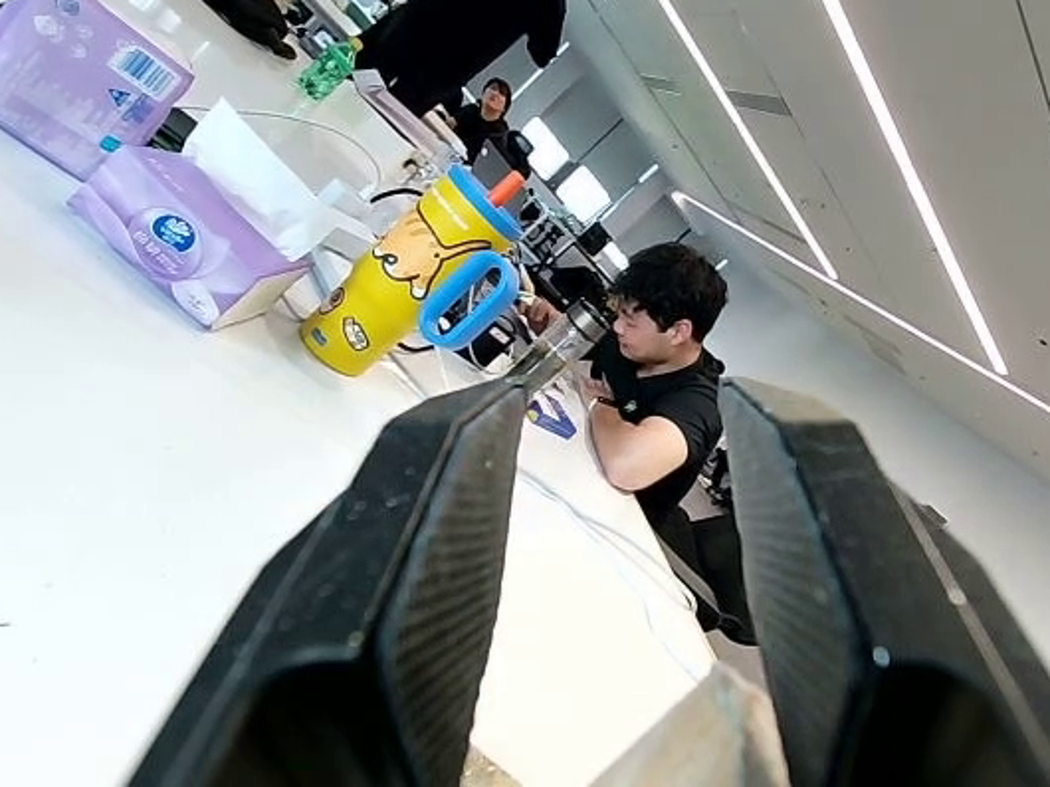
[request] 7 centimetres of clearance, enough for the yellow cup?
(A) Yes
(B) No
[reply] (B) No
[request] From the image, estimate how long the yellow cup really is.
(A) 31.6 centimetres
(B) 20.4 centimetres
(C) 76.1 centimetres
(D) 49.0 centimetres
[reply] (B) 20.4 centimetres
[request] How far is the purple tissue pack at pixel 68,74 from where the picture was taken?
(A) 38.9 centimetres
(B) 71.0 centimetres
[reply] (A) 38.9 centimetres
